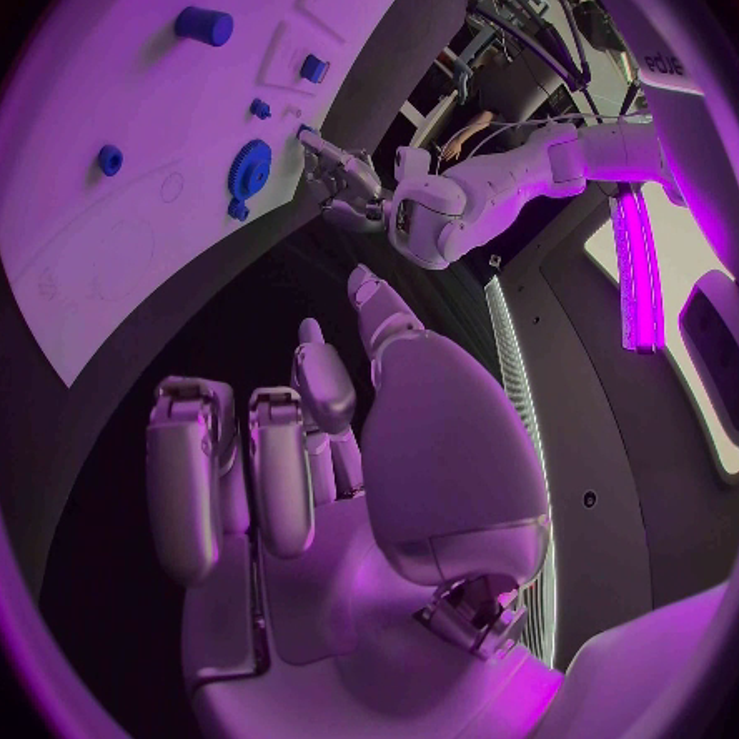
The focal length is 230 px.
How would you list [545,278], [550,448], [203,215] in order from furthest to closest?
[545,278] > [550,448] > [203,215]

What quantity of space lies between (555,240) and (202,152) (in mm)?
3131

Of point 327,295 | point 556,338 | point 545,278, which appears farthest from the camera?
point 545,278

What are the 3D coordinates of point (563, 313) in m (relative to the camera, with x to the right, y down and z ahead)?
(1.747, -0.398, 1.539)

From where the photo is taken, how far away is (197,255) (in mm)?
206

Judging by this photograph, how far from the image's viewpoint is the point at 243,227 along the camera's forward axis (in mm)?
279

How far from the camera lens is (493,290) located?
2611mm

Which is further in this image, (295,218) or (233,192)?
(295,218)

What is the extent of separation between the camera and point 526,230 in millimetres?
2280

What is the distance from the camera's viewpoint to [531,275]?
2095mm

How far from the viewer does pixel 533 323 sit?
1.828m

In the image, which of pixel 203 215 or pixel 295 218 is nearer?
pixel 203 215

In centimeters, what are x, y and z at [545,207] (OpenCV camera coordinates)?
(227.2, -168.1, 206.2)

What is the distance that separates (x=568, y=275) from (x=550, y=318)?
46.6 cm

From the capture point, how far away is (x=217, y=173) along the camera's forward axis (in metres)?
0.159

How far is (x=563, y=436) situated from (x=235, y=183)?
1848 millimetres

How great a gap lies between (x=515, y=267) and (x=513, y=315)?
28.10 inches

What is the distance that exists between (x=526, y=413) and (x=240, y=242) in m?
1.962

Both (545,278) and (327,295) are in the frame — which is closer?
(327,295)

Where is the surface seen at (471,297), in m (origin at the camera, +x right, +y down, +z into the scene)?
(1.156, -0.654, 2.318)

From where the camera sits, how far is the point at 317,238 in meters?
0.889

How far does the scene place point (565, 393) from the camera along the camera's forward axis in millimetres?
1278

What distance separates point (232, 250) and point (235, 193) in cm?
11.4
